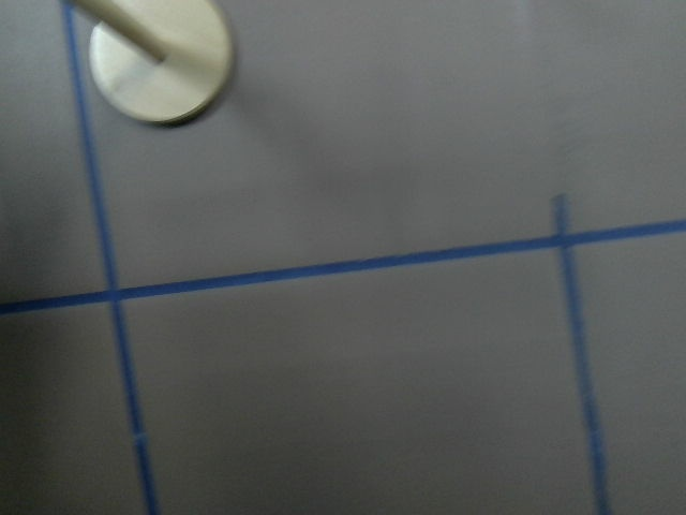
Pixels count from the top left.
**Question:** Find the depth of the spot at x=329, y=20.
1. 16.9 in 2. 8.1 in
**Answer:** 1. 16.9 in

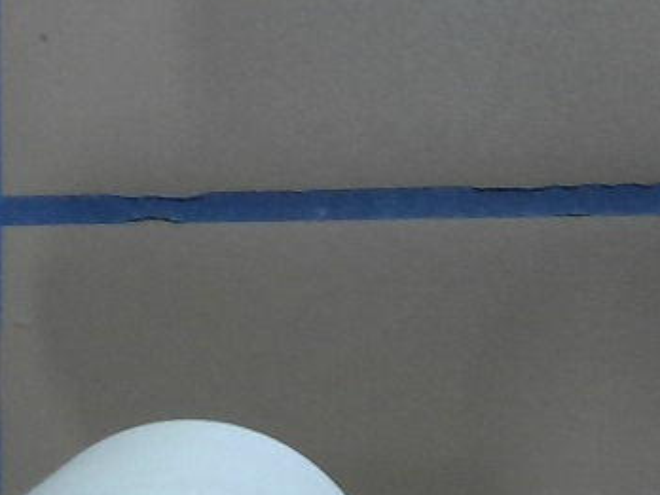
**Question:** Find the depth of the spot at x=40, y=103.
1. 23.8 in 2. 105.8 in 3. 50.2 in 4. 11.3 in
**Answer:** 4. 11.3 in

